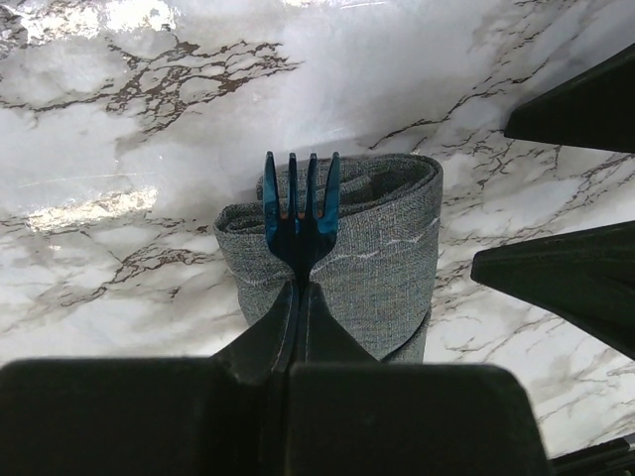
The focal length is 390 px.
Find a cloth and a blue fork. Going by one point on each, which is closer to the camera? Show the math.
Cloth: at (375, 277), depth ≈ 16.4 cm
Blue fork: at (301, 238), depth ≈ 13.2 cm
Compare the depths: 13.2 < 16.4
Answer: blue fork
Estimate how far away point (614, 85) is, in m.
0.145
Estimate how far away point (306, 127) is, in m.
0.157
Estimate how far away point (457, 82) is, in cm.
16.2
